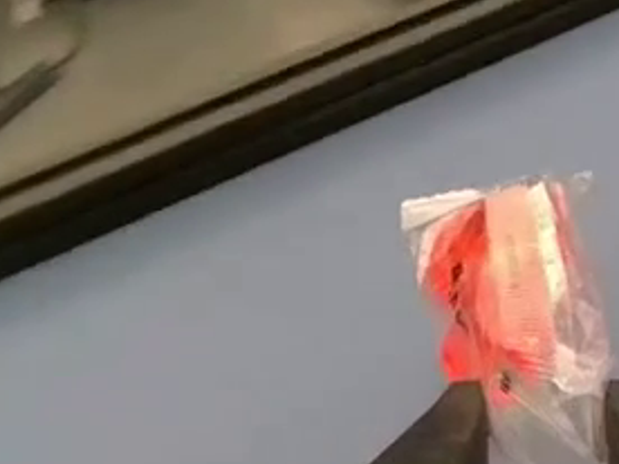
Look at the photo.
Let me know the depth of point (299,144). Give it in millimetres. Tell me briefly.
The camera is 240 mm from point (299,144).
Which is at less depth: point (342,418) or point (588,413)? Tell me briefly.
point (588,413)
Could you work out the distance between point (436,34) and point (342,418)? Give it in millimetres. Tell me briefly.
Somewhere around 136 mm.
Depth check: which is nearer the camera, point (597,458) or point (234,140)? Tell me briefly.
Should be point (597,458).
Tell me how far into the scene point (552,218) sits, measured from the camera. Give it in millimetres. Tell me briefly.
Close to 117 mm.
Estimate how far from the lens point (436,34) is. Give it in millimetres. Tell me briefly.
244 mm.
